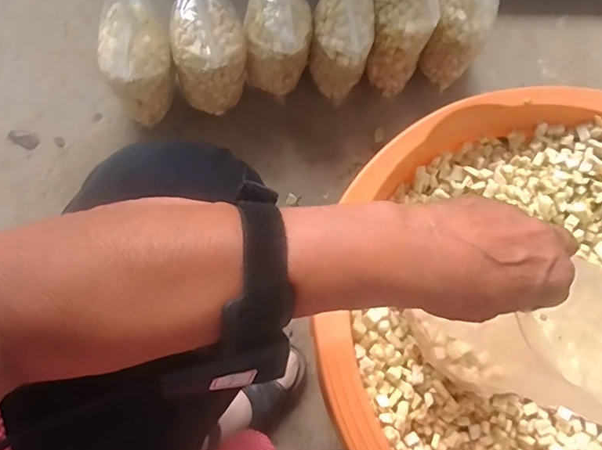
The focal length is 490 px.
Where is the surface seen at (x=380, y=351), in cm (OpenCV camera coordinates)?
(8.3, 13.3, 53.0)

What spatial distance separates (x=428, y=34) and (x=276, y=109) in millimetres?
245

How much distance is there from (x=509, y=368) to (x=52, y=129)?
0.69 metres

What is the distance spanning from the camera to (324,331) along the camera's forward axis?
456mm

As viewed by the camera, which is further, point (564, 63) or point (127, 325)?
point (564, 63)

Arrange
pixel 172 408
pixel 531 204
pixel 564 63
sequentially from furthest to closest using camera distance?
pixel 564 63 → pixel 531 204 → pixel 172 408

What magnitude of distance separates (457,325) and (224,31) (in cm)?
45.9

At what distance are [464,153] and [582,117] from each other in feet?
0.43

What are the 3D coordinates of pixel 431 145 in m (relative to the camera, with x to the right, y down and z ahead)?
(0.146, -0.090, 0.551)

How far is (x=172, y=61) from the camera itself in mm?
658

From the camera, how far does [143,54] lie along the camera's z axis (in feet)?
2.04

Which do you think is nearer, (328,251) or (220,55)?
(328,251)

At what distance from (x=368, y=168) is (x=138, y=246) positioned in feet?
1.13

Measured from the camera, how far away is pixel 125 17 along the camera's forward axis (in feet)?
1.98

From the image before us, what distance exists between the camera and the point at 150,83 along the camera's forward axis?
640mm

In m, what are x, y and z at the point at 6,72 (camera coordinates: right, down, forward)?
(-0.484, -0.251, 0.761)

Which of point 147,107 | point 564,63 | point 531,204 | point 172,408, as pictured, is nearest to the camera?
point 172,408

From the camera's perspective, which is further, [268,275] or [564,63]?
[564,63]

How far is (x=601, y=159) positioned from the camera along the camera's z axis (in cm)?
56.7

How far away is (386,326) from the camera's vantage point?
536 mm

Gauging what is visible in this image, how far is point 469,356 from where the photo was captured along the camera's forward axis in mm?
478

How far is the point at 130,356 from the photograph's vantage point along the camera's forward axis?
221 millimetres
